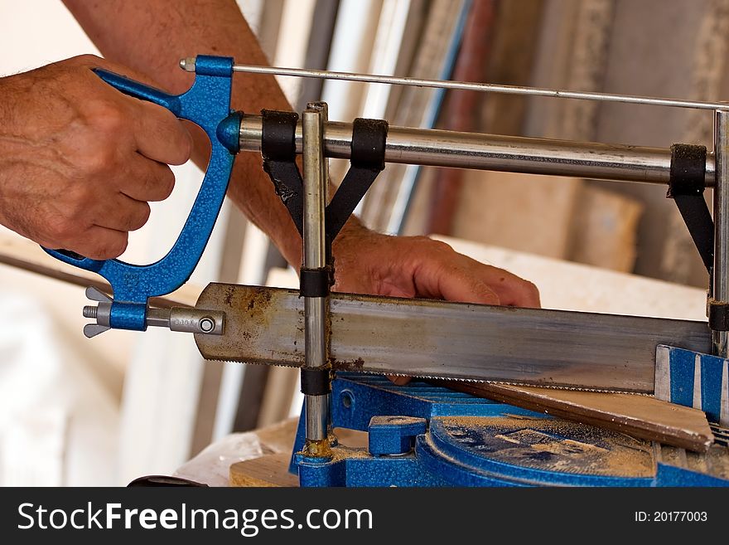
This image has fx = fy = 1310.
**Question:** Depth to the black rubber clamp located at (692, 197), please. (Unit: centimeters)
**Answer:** 78.6 centimeters

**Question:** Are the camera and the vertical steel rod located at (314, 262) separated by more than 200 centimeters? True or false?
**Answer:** False

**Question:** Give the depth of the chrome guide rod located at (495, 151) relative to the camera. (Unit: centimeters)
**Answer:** 77.5 centimeters

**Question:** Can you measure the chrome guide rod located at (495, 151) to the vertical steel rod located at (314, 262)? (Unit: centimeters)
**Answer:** 12.6 centimeters

